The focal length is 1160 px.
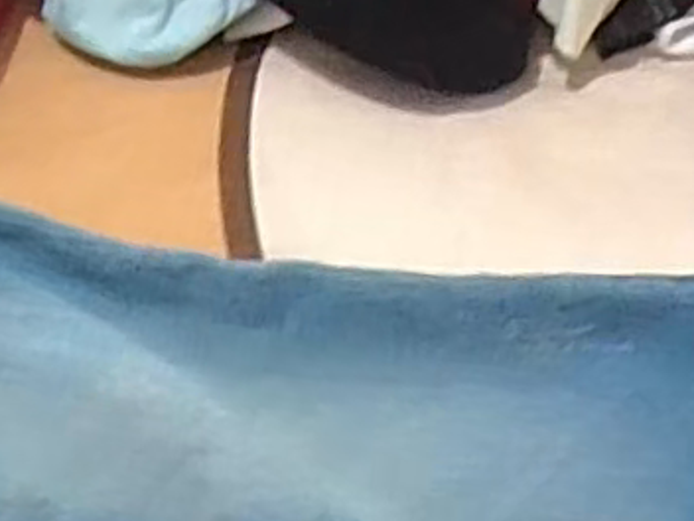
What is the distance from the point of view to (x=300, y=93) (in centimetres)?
54.1

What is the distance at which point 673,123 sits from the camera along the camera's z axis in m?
0.514

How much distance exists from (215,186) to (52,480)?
0.163 meters

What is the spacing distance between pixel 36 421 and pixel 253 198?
0.146 metres

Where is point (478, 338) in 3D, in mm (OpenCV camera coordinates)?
(48, 28, 429)

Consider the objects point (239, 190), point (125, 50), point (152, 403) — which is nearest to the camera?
point (152, 403)

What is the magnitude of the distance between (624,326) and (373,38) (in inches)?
8.17

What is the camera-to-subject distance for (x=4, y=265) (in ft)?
1.390

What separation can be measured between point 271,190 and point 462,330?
11.4 cm

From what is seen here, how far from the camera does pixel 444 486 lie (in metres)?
0.400

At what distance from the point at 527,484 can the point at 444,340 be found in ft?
0.197

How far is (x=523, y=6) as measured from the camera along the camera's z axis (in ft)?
1.774

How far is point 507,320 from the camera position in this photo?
431 millimetres

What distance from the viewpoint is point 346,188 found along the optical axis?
49.6 centimetres

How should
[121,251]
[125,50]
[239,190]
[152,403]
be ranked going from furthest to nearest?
[125,50] > [239,190] > [121,251] > [152,403]

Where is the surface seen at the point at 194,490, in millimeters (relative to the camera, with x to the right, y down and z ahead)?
(-50, 75, 387)

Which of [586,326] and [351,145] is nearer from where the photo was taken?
[586,326]

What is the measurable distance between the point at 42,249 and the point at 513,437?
0.184m

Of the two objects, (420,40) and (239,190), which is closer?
(239,190)

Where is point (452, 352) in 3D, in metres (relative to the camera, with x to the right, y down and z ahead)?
(0.039, 0.033, 0.428)

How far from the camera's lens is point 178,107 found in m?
0.544

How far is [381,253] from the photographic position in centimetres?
46.7
